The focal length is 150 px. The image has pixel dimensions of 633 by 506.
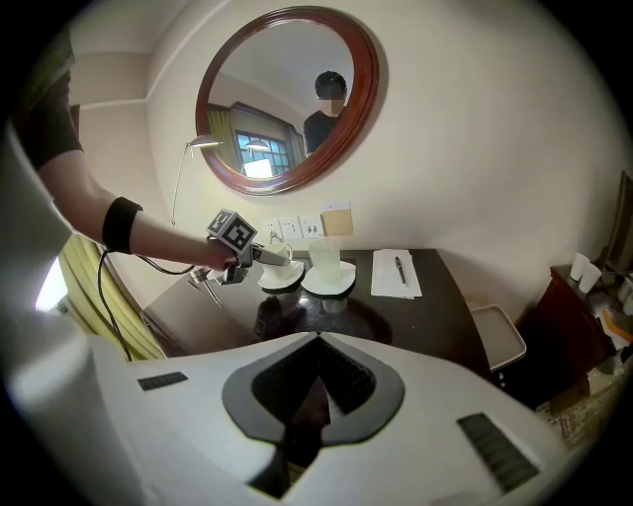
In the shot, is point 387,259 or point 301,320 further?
point 387,259

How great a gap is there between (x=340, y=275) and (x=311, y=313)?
0.136 metres

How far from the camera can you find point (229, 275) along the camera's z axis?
1.015ft

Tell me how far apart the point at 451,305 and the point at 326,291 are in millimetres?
283

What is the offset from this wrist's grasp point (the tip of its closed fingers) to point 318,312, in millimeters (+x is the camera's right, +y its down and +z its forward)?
(9, 73, 210)

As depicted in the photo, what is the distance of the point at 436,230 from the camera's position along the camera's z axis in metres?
0.408

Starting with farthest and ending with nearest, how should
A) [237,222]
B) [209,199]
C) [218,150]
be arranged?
[209,199]
[218,150]
[237,222]

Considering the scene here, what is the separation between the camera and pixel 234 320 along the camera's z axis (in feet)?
1.098

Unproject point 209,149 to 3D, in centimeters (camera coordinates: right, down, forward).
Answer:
(-50.6, -49.4, 51.2)

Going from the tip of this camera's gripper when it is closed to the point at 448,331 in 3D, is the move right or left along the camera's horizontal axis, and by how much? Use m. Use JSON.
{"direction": "right", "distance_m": 0.241}

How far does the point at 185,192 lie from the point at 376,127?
1.095m

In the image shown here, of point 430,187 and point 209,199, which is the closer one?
point 430,187

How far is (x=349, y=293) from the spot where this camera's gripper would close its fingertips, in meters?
0.261

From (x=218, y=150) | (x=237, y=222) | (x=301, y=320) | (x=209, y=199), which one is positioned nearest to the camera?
(x=237, y=222)

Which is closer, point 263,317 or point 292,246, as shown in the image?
point 263,317

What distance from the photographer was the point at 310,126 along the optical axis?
14.79 inches

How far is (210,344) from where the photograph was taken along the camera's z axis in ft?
0.900

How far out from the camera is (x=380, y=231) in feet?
1.577

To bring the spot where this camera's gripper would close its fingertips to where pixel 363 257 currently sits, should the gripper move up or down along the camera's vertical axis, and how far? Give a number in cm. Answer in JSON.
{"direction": "up", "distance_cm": 4.8}

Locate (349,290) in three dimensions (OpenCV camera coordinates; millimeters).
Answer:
(78, 85, 360)

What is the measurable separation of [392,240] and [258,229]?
56.5 centimetres

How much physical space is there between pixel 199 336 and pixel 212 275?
1.030 feet

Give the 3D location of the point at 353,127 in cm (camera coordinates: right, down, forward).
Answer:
(9.9, -35.8, 33.4)

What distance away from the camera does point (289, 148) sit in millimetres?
430

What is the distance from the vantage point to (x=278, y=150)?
44.4 cm

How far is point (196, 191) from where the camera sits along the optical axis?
27.00 inches

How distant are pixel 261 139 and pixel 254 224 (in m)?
0.361
